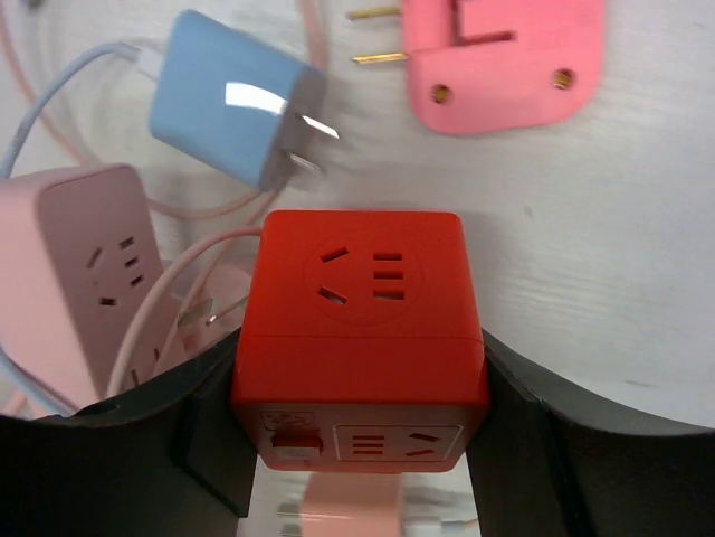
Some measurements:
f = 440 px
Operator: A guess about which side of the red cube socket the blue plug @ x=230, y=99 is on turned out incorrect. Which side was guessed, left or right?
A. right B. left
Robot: A. right
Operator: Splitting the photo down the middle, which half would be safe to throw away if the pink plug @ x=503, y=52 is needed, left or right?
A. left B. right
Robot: A. left
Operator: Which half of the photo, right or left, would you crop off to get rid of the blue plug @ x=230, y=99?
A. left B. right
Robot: A. left
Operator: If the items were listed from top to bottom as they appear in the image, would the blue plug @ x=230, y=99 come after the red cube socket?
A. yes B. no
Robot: B. no
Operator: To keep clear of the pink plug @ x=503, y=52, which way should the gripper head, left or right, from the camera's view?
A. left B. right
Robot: A. left
